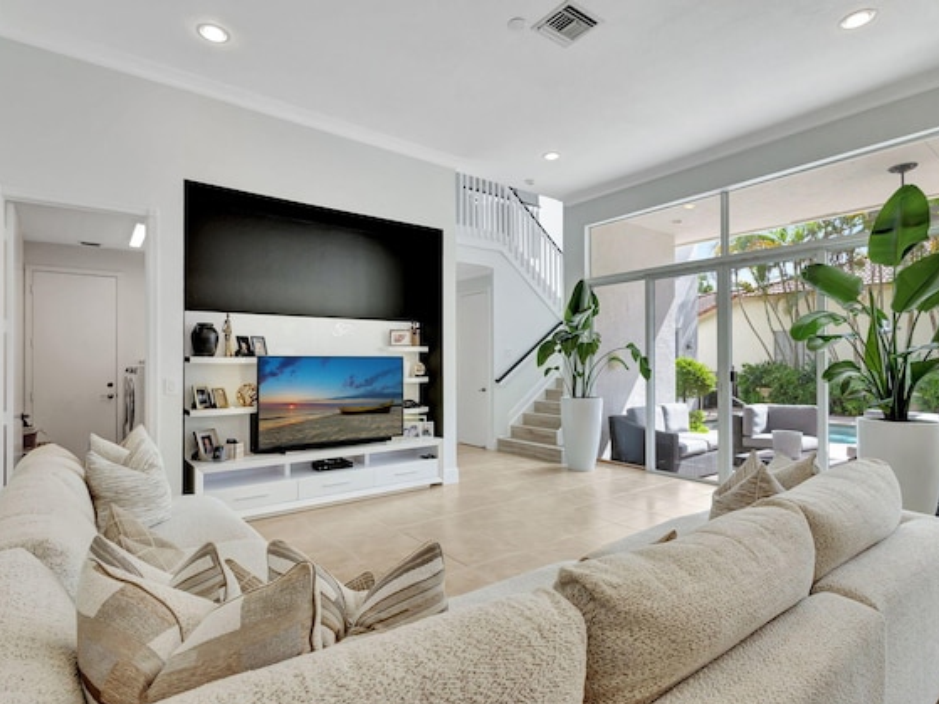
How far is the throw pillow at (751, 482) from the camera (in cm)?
172.9
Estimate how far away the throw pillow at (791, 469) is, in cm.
193.2
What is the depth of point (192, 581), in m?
1.066
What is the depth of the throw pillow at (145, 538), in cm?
171.3
